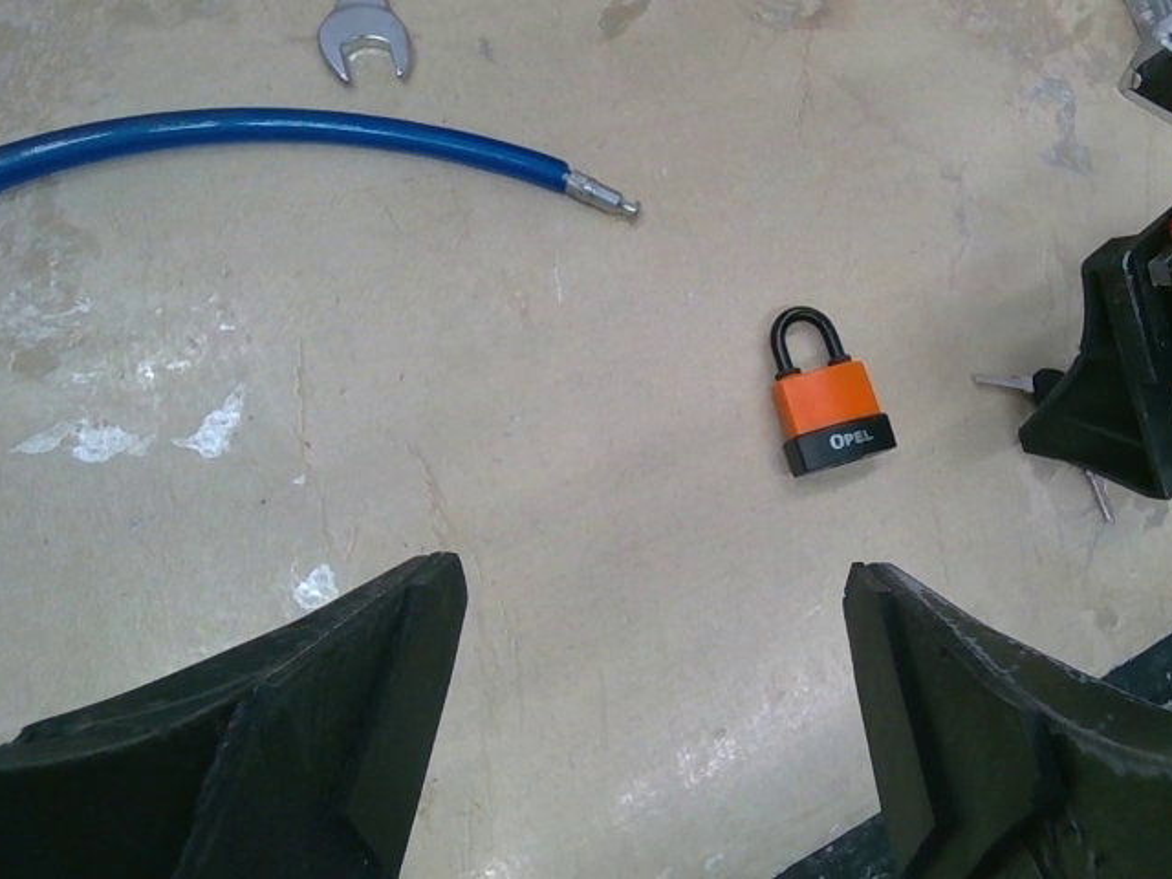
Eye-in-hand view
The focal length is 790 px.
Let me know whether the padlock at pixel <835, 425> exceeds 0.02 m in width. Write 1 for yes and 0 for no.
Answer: 1
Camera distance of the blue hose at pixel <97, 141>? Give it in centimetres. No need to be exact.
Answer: 28 cm
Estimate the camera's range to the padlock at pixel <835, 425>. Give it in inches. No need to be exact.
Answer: 13 in
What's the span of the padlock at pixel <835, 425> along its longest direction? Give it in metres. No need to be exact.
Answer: 0.07 m
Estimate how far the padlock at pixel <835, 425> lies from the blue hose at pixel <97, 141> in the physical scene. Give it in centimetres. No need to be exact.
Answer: 30 cm
